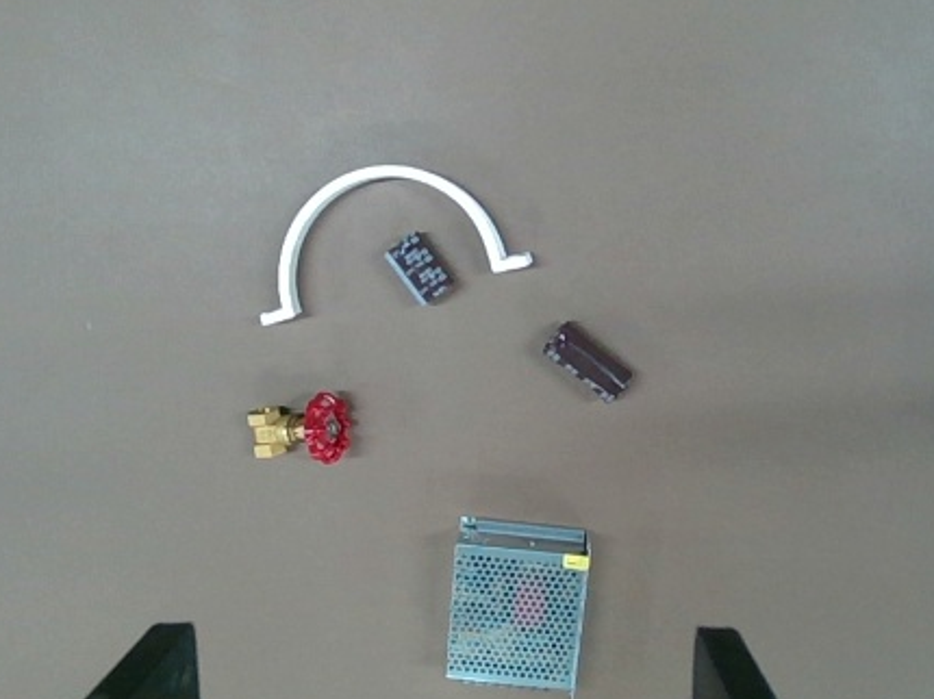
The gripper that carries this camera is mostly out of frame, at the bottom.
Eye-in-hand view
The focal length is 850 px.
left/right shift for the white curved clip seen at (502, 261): right: 1.3 cm
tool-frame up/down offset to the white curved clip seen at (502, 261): up: 9.1 cm
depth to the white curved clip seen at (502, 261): 59.1 cm
